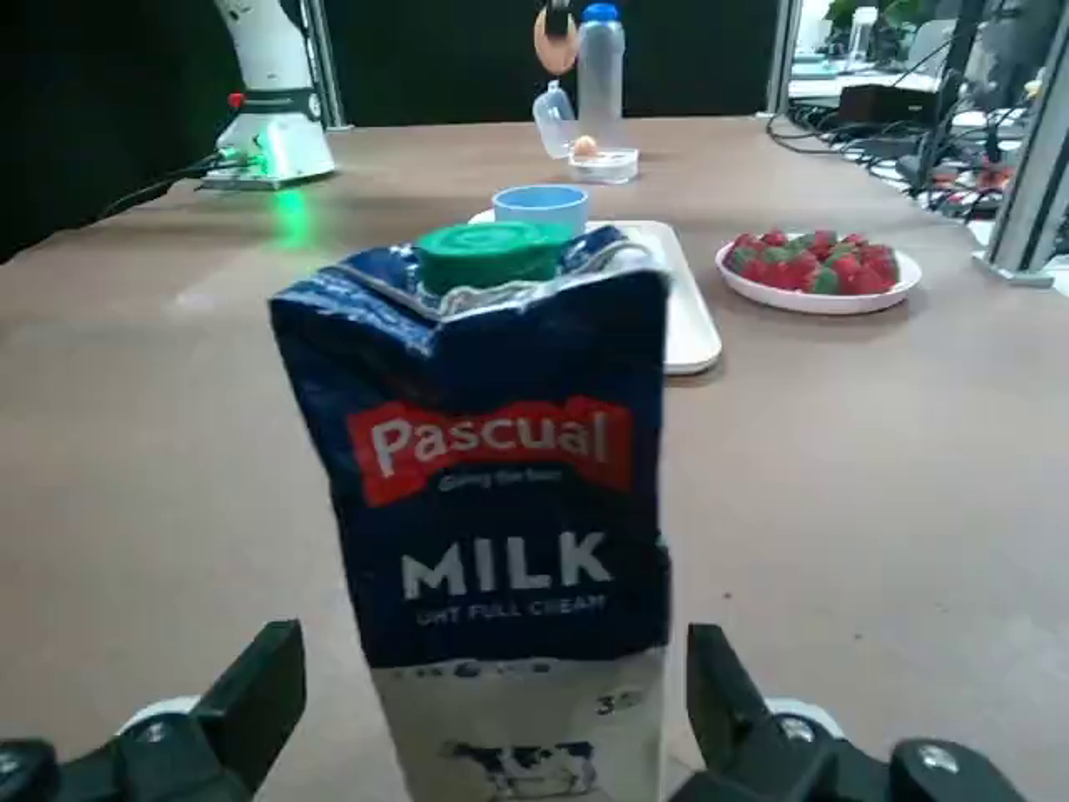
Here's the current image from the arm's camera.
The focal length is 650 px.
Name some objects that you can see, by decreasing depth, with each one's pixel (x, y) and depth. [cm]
- clear bottle: [602, 34], 111.2 cm
- clear plastic container: [553, 112], 108.5 cm
- brown egg: [585, 146], 103.0 cm
- red strawberry: [822, 244], 63.5 cm
- red strawberry: [867, 251], 60.9 cm
- red strawberry: [755, 269], 60.0 cm
- red strawberry: [802, 264], 59.4 cm
- red strawberry: [779, 274], 58.6 cm
- red strawberry: [887, 269], 58.2 cm
- red strawberry: [844, 266], 58.1 cm
- red strawberry: [822, 279], 57.0 cm
- red strawberry: [864, 283], 56.4 cm
- white plate: [797, 301], 56.1 cm
- white tray: [694, 343], 50.9 cm
- light blue bowl: [560, 209], 50.4 cm

